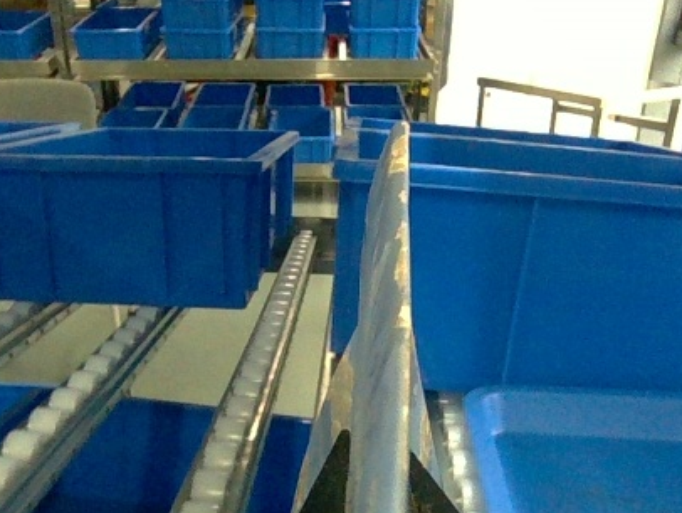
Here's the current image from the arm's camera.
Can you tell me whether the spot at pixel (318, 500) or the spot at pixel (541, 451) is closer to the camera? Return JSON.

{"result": "spot at pixel (318, 500)"}

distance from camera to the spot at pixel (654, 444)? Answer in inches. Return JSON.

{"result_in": 18.8}

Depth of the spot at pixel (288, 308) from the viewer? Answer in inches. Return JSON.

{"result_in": 31.6}

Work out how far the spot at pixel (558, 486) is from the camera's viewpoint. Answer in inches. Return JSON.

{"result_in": 16.6}

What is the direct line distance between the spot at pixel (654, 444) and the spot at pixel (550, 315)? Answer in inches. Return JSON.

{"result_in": 4.6}

